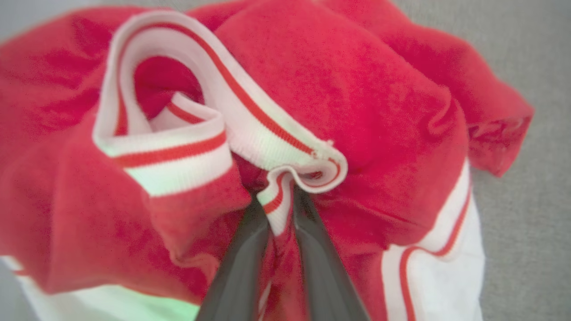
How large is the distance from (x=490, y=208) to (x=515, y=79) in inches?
3.53

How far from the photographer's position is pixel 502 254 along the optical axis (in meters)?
0.117

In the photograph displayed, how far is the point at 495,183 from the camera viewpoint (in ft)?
0.408

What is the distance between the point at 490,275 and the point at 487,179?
0.176 ft

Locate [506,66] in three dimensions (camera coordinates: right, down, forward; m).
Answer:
(0.151, -0.059, 0.141)

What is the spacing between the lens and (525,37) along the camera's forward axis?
5.79 inches

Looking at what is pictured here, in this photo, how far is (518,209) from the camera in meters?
0.121

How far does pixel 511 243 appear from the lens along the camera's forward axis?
117mm

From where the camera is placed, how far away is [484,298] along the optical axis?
0.370ft

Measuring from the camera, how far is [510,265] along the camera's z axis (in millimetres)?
115

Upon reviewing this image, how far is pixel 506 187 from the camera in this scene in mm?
124

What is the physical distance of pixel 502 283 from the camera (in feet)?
0.373

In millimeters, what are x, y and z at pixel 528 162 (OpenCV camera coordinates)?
(149, 6, 125)

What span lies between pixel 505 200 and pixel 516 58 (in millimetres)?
101

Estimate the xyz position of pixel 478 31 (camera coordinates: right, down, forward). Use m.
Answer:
(0.140, -0.087, 0.151)
